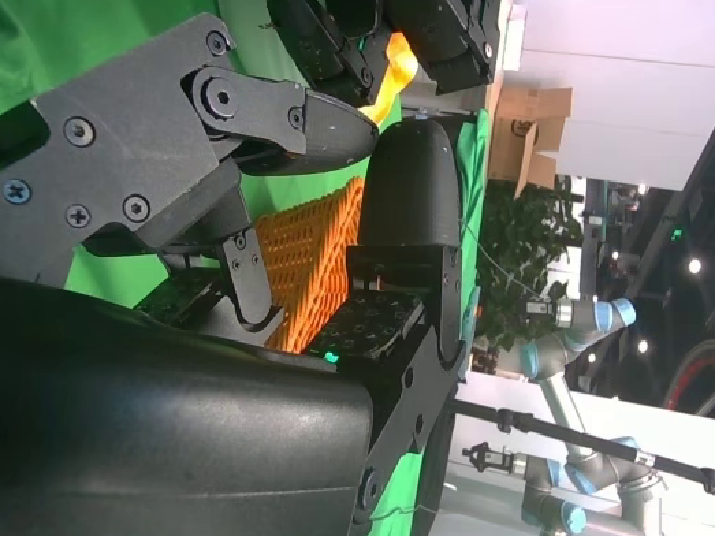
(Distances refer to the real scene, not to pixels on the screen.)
From pixel 23,376 to pixel 681,361 it is 612.7cm.
The range from the camera to pixel 681,361 is 515.0cm.
The estimated depth of pixel 23,376 from the camera is 6.7cm.
The z-distance from the camera to pixel 2,237 is 8.4cm.
Of the two, pixel 378,54 and pixel 270,417, the farther is pixel 378,54.
From the look of it, pixel 540,404 is 201.2cm from the camera.
Seen from the camera, pixel 628,45 lies at a depth of 222.2cm.
